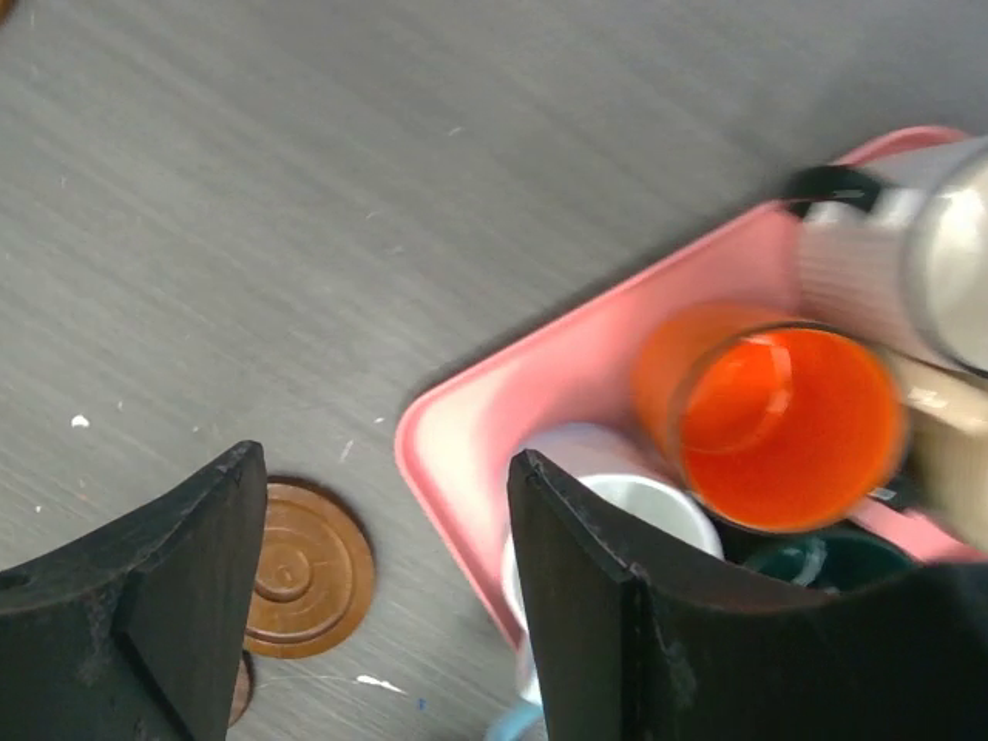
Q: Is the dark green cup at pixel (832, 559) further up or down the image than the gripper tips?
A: Down.
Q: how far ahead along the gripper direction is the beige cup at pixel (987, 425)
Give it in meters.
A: 0.070m.
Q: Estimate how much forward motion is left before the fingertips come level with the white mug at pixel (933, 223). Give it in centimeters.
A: 11.3cm.
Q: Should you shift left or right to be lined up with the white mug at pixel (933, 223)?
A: Right.
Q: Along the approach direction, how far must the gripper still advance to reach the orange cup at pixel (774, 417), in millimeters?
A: 118mm.
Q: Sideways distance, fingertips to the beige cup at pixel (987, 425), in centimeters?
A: Right by 23.5cm.
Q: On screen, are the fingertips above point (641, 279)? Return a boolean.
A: False.
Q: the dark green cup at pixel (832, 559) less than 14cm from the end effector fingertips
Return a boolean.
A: False
